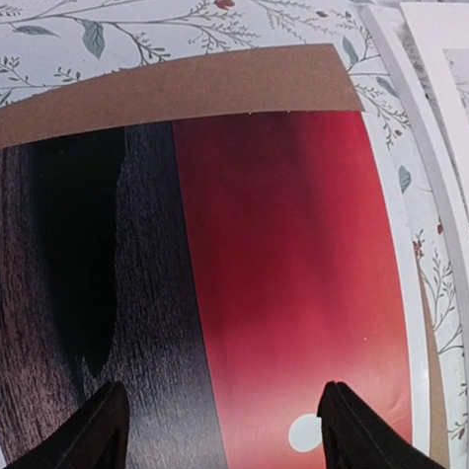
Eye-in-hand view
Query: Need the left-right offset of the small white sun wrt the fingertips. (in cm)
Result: 4.8 to the right
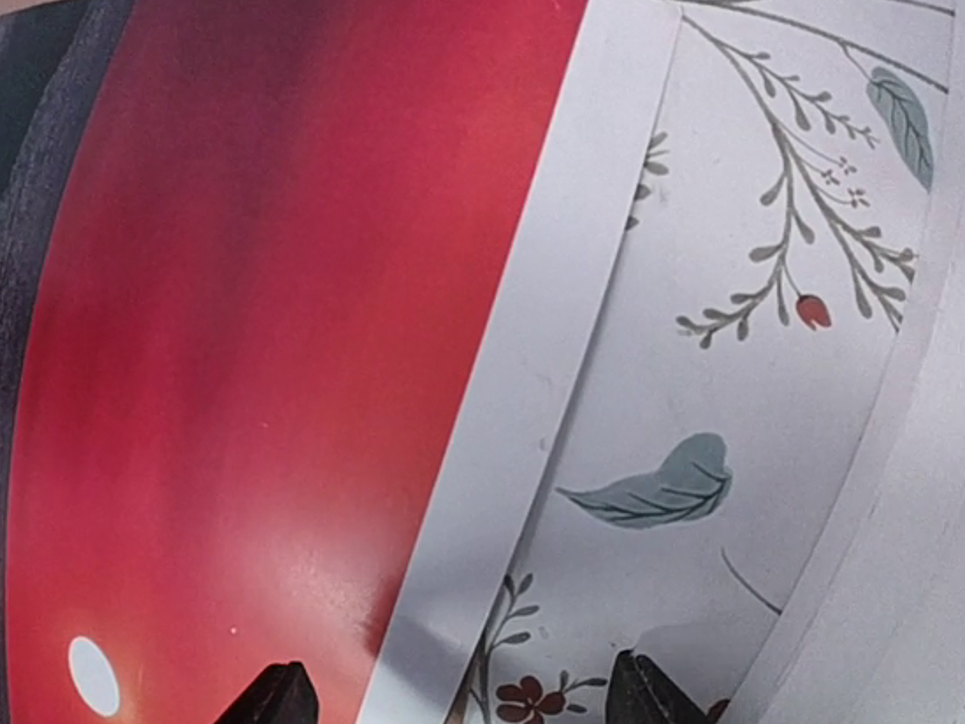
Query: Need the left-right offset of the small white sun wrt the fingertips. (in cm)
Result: 10.6 to the left
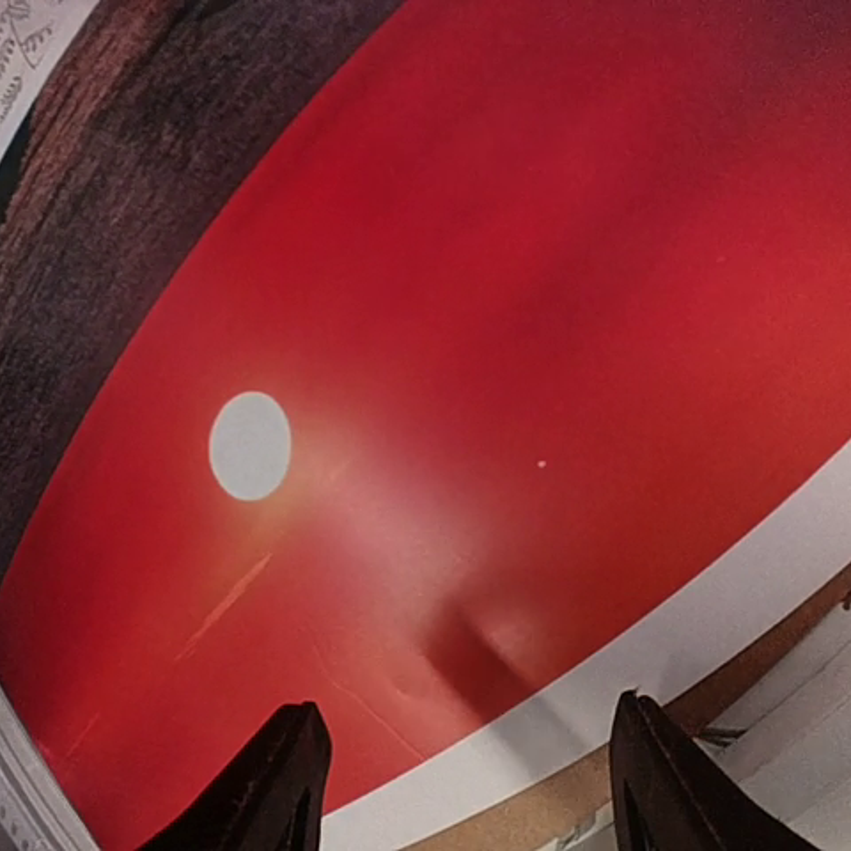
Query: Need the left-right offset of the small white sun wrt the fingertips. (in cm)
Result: 4.8 to the left
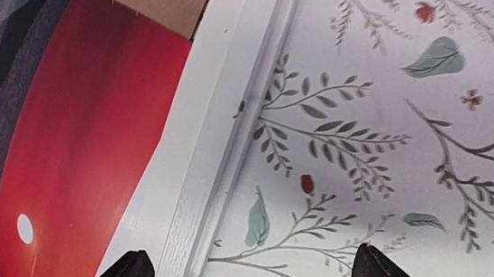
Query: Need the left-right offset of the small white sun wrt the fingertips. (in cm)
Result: 18.5 to the left
